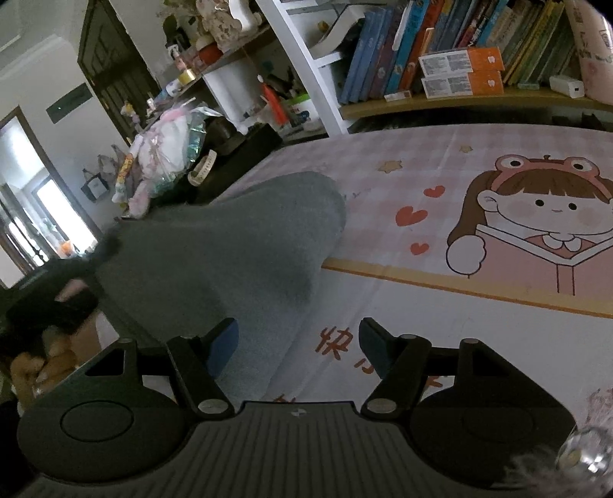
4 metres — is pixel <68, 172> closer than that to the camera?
Yes
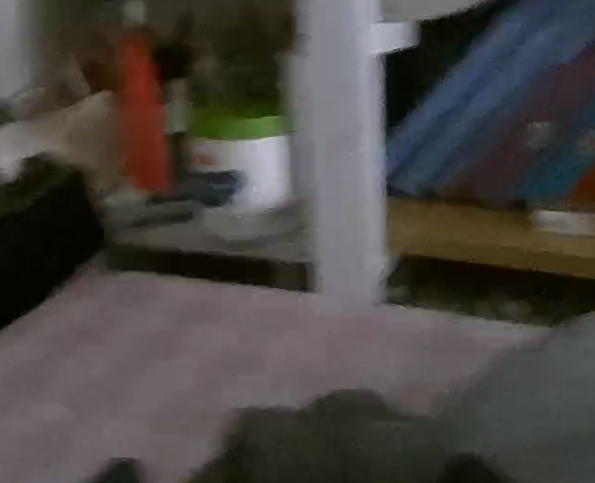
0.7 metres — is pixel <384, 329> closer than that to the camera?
Yes
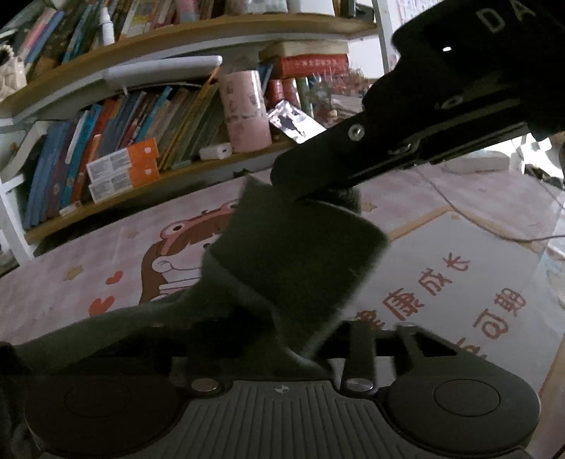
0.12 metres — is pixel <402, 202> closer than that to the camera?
No
